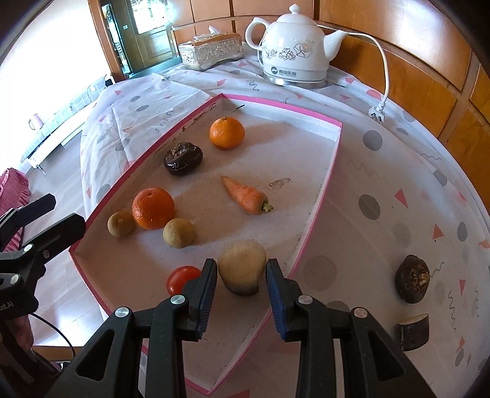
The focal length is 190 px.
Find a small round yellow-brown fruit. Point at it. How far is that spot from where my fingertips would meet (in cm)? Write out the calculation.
Where the fingertips would meet: at (242, 265), depth ≈ 12.9 cm
Small round yellow-brown fruit: at (179, 234), depth ≈ 14.2 cm
Forward = object depth − fingertip depth = 14.2 − 12.9 = 1.3 cm
Right of the fingertips ≈ -4.9 cm
Down from the fingertips ≈ -2.0 cm
Straight-line distance = √(forward² + right² + down²) = √(1.3² + (-4.9)² + (-2.0)²) = 5.4 cm
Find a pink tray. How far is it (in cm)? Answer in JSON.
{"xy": [286, 154], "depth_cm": 20.6}
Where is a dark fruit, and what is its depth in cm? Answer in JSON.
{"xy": [184, 156], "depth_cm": 18.3}
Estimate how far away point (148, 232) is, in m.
0.168
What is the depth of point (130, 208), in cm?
18.6
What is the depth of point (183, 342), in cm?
11.7
